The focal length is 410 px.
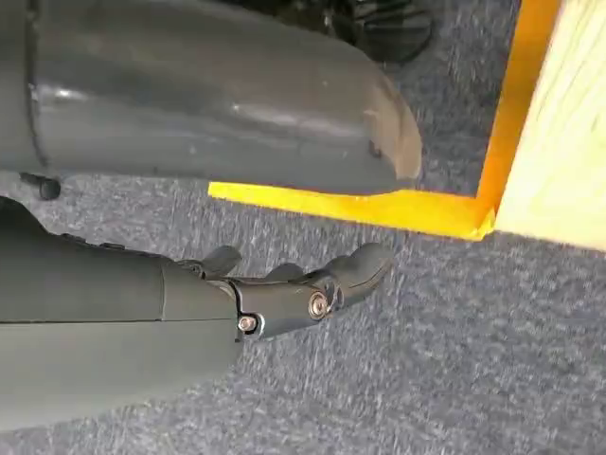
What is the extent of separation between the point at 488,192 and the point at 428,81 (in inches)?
7.61

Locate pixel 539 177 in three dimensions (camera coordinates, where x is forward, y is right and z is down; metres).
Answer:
(0.229, 0.128, -0.027)

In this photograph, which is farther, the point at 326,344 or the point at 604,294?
the point at 326,344

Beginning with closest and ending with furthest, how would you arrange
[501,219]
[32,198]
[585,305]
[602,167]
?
[602,167], [501,219], [585,305], [32,198]

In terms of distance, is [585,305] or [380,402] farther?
[380,402]

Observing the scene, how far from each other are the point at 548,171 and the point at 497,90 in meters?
0.456

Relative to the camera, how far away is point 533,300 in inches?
22.40

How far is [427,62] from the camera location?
2.115 ft

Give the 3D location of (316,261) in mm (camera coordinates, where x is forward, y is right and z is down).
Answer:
(693, 22, 57)

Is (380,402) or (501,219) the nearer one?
(501,219)

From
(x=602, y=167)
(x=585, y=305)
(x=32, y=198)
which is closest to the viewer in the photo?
(x=602, y=167)

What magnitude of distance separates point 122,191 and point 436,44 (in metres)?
0.676

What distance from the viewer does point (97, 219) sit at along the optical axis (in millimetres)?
898

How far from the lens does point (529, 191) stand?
26.9 centimetres

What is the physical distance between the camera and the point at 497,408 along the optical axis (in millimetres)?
575

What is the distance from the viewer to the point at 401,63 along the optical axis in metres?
0.659

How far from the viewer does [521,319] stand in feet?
1.878

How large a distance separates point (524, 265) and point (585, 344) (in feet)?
0.396

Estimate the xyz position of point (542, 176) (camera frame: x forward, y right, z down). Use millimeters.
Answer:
(225, 127, -27)

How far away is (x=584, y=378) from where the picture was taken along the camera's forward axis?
1.776 feet

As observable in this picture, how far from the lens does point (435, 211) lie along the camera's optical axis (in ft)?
2.052

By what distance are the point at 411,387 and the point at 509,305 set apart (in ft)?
0.606

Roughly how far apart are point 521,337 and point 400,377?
17.8 centimetres
